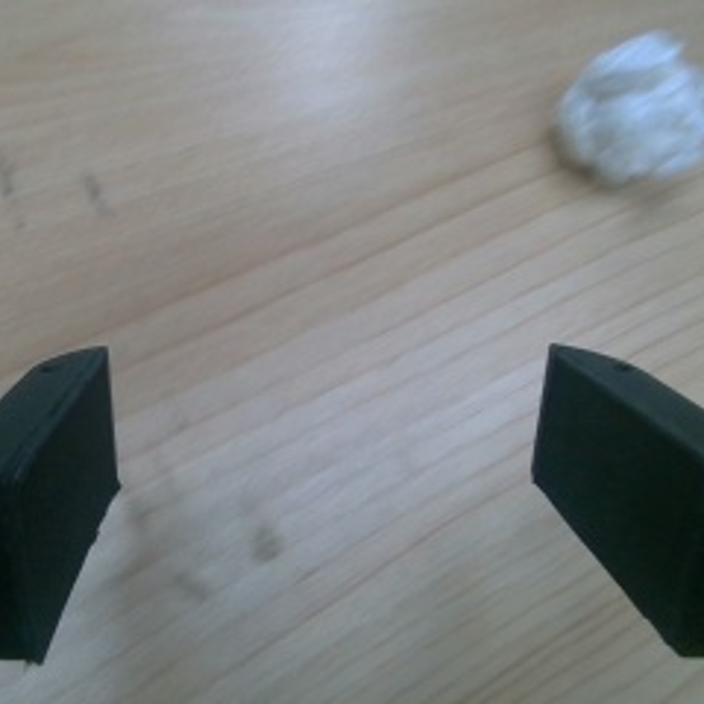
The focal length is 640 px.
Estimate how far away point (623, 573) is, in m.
0.080
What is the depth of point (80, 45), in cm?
20.0
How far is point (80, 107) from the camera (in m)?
0.186
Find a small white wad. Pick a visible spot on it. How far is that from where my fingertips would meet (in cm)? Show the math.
Where the fingertips would meet: at (315, 394), depth ≈ 11.4 cm
Small white wad: at (640, 121), depth ≈ 16.1 cm
Forward = object depth - fingertip depth = 16.1 - 11.4 = 4.7 cm
Right of the fingertips ≈ 8.7 cm
Down from the fingertips ≈ -6.6 cm
Distance = √(forward² + right² + down²) = √(4.7² + 8.7² + (-6.6)²) = 11.9 cm
